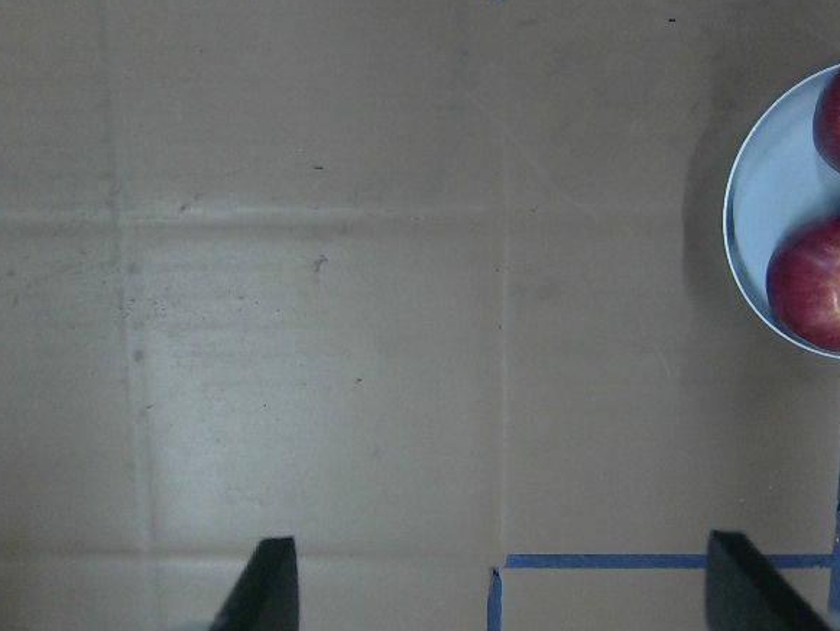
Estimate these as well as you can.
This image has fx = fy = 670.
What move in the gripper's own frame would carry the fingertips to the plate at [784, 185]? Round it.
right 8 inches, up 4 inches, forward 11 inches
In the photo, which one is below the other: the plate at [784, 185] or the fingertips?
the fingertips
